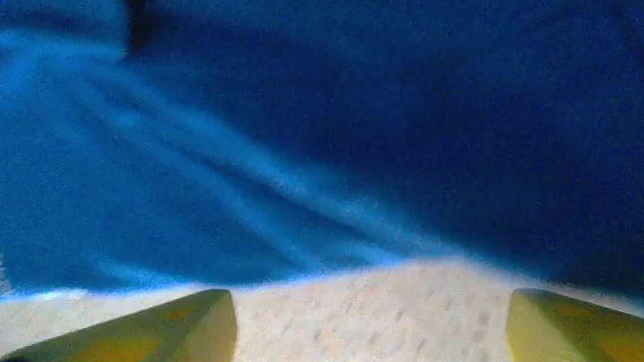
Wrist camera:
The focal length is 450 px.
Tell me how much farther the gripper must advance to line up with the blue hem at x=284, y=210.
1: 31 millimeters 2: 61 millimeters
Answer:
1
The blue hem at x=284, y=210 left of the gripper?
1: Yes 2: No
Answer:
1
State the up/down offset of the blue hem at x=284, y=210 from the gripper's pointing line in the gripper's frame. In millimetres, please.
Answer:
Up by 4 millimeters.
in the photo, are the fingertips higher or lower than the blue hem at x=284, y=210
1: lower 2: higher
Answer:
1
